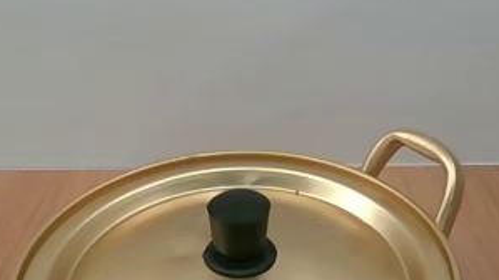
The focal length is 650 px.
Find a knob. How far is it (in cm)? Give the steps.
Position in the image: (239, 250)
Edge pixels: (240, 189), (240, 277)
Span in the image = 277 − 189 = 88 px
Actual span ≈ 3.2 cm
Distance = focal length × actual span ÷ span in the image = 650 × 3.2 ÷ 88 = 23.6 cm
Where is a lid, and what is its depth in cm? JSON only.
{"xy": [342, 274], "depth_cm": 24.1}
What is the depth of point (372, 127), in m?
0.429
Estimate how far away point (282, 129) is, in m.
0.429
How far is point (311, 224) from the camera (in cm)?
27.3
